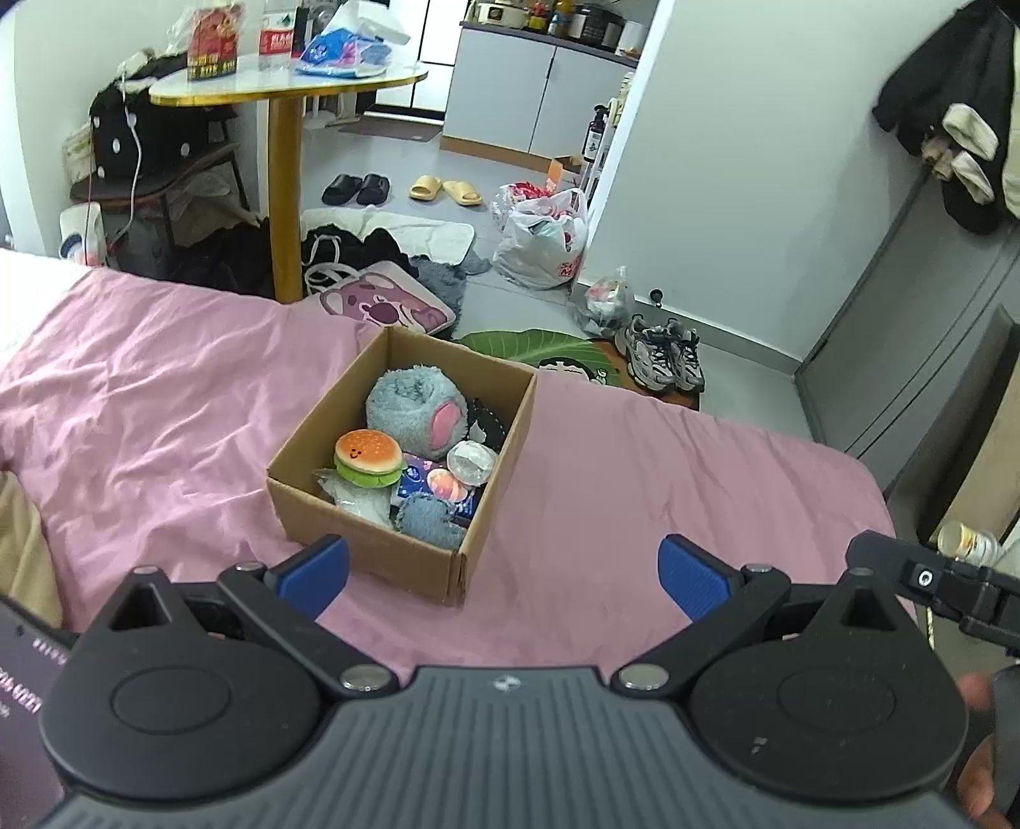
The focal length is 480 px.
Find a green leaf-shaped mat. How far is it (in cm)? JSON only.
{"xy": [542, 347], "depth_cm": 129.9}
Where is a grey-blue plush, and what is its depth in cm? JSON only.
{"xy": [415, 408], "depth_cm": 39.1}
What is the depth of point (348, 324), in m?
0.530
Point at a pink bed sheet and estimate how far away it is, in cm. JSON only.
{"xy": [159, 408], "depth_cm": 41.1}
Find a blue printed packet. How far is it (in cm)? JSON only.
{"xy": [437, 488], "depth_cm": 38.2}
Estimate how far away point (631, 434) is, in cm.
52.1
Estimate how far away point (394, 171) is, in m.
1.948
